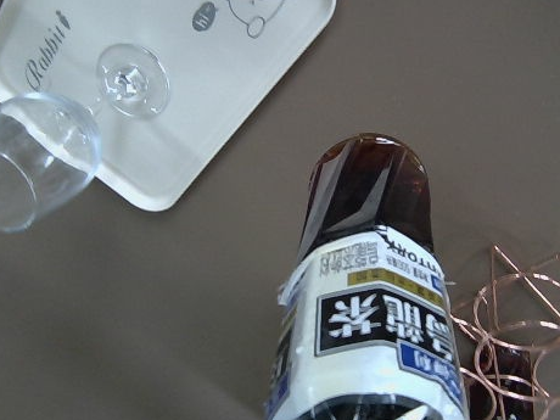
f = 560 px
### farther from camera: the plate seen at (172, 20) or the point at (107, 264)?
The point at (107, 264).

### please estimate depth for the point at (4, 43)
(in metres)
0.535 m.

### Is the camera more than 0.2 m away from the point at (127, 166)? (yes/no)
Yes.

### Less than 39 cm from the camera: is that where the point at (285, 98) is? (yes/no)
No.

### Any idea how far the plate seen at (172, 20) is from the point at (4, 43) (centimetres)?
17.1 cm.

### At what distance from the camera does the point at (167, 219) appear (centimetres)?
60.1 cm.

